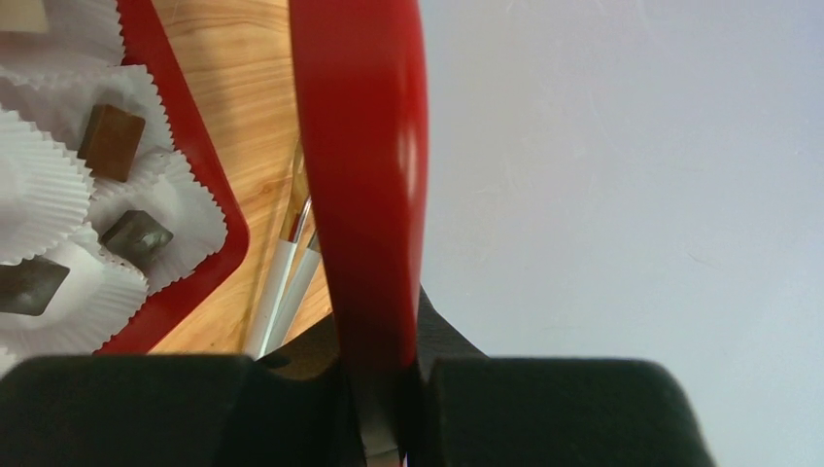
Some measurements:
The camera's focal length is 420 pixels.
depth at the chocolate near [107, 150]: 21 centimeters
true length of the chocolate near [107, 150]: 4 centimeters
